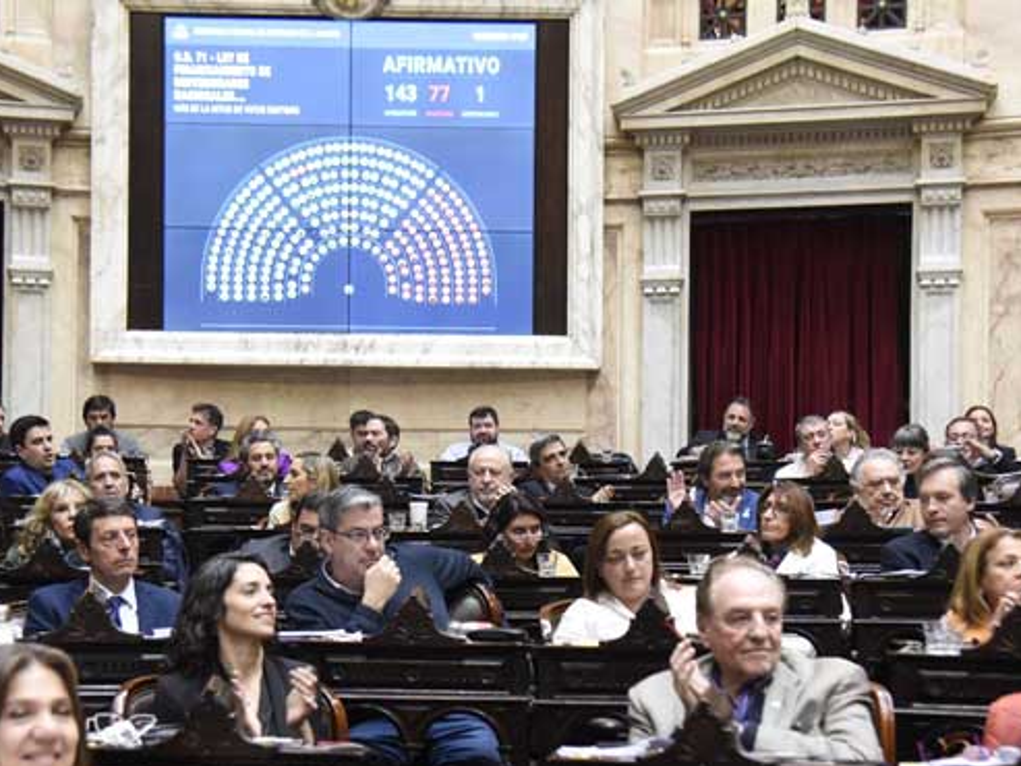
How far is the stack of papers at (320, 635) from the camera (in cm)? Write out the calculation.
Edges: (276, 635), (364, 635)
Actual size ≈ 25.1 cm
Size in pixels = 364 − 276 = 88 px
Focal length ≈ 2040 px
Distance from the camera = focal length × actual size ÷ size in pixels = 2040 × 25.1 ÷ 88 = 581.9 cm
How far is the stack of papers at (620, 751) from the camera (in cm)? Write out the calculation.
Edges: (554, 755), (670, 744)
Actual size ≈ 24.2 cm
Size in pixels = √((670 − 554)² + (755 − 744)²) = 117 px
Distance from the camera = focal length × actual size ÷ size in pixels = 2040 × 24.2 ÷ 117 = 421.9 cm
